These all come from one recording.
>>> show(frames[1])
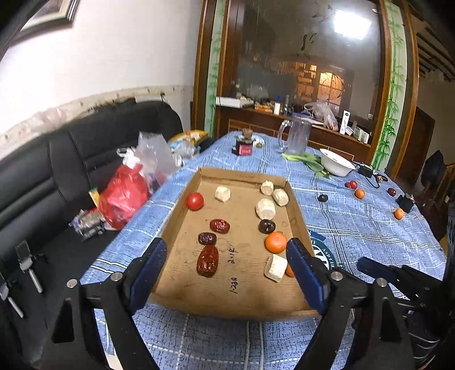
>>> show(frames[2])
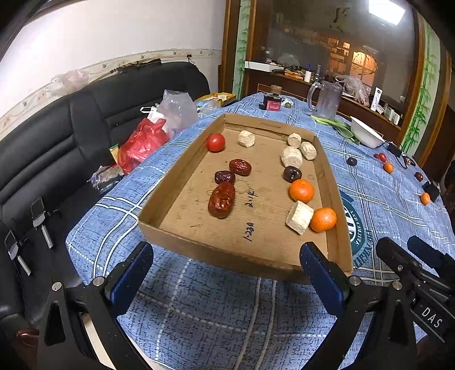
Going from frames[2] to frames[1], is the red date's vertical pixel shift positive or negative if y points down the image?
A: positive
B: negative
A: positive
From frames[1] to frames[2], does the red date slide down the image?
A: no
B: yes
A: no
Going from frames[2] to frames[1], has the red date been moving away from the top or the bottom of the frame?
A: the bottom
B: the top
B: the top
